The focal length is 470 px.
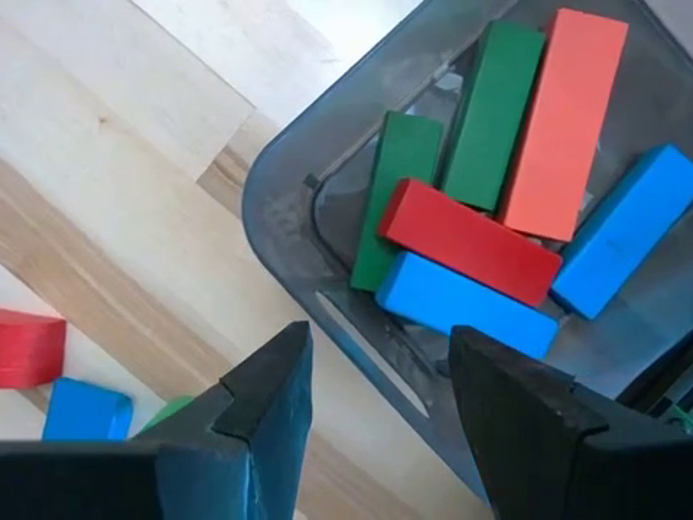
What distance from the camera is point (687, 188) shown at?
0.19 m

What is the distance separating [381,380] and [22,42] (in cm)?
21.7

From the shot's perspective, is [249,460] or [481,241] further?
[481,241]

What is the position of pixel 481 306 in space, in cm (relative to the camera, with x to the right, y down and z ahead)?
(5.4, 1.9, 18.9)

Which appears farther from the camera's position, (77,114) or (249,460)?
(77,114)

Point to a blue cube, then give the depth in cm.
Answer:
[87, 412], 20.0 cm

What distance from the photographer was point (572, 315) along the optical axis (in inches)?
8.50

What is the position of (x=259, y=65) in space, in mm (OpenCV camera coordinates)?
(-39, -87, 208)

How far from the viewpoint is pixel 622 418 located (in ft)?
0.21

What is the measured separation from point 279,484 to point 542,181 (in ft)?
0.53

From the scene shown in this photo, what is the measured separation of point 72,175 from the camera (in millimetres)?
212

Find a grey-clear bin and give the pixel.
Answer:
[302,202]

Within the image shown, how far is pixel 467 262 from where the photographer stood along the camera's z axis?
0.19 meters

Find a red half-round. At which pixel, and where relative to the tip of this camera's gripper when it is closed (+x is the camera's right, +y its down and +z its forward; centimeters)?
[16, 347], offset (-15.2, 1.9, 9.0)

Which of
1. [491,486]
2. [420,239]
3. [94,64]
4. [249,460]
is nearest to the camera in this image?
[249,460]

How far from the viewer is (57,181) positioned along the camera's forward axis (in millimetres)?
212

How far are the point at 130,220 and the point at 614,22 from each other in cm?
22.1

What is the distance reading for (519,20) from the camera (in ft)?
0.68

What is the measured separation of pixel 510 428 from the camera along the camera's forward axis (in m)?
0.08

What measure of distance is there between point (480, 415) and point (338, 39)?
17.6cm
